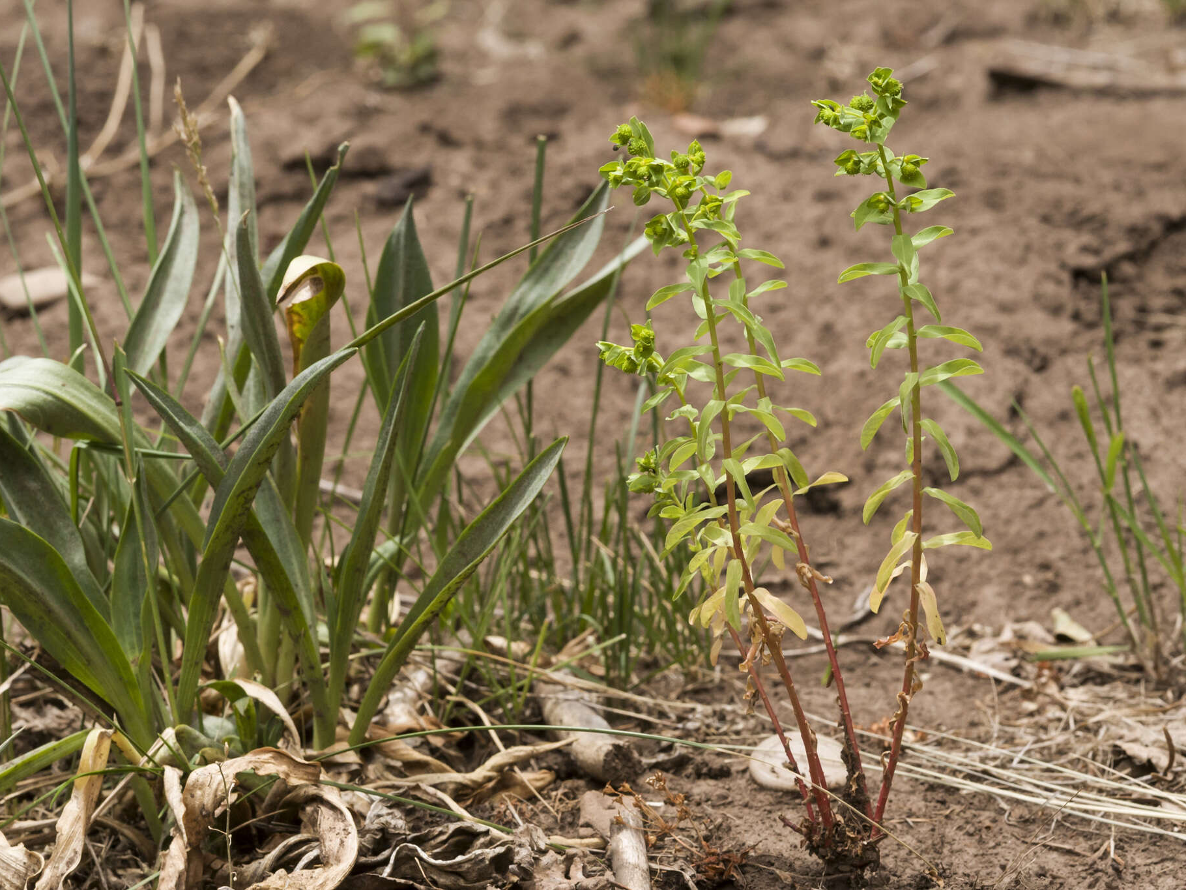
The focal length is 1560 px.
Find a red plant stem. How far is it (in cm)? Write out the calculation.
Location: (919, 523)
Edges: (881, 145), (881, 833)
Size in pixels = 833 - 145 = 688 px
Actual size ≈ 18.7 cm
Distance = focal length * actual size / size in pixels = 1560 * 18.7 / 688 = 42.4 cm
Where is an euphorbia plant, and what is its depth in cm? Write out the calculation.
Location: (733, 469)
Edges: (820, 102), (833, 862)
Size in pixels = sqrt((833 - 820)^2 + (862 - 102)^2) = 760 px
Actual size ≈ 19.8 cm
Distance = focal length * actual size / size in pixels = 1560 * 19.8 / 760 = 40.6 cm
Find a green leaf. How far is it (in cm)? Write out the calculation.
Location: (365, 533)
Edges: (333, 721), (421, 328)
Size in pixels = sqrt((421 - 333)^2 + (721 - 328)^2) = 403 px
Actual size ≈ 11.8 cm
Distance = focal length * actual size / size in pixels = 1560 * 11.8 / 403 = 45.7 cm
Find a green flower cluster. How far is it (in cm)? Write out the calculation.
Location: (668, 184)
Edges: (612, 133), (715, 228)
Size in pixels = sqrt((715 - 612)^2 + (228 - 133)^2) = 140 px
Actual size ≈ 3.5 cm
Distance = focal length * actual size / size in pixels = 1560 * 3.5 / 140 = 39.0 cm
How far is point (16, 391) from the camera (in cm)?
41.8
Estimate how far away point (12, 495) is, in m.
0.451
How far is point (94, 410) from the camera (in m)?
0.439
